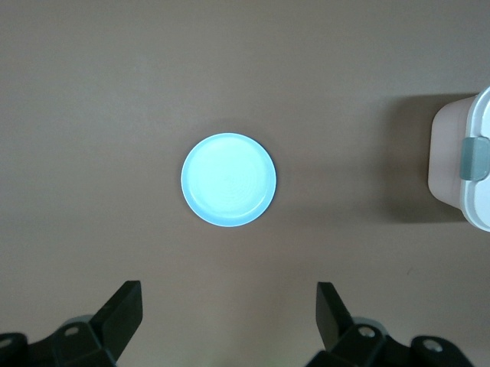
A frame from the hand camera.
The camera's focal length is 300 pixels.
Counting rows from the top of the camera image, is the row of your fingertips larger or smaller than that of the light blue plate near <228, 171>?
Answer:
The row number is larger for the fingertips.
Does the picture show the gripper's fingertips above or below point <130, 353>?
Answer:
In the picture, the gripper's fingertips are above point <130, 353>.
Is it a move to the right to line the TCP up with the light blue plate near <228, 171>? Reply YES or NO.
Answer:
NO
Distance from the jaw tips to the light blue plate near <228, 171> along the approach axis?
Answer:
Roughly 435 mm ahead of the tips.
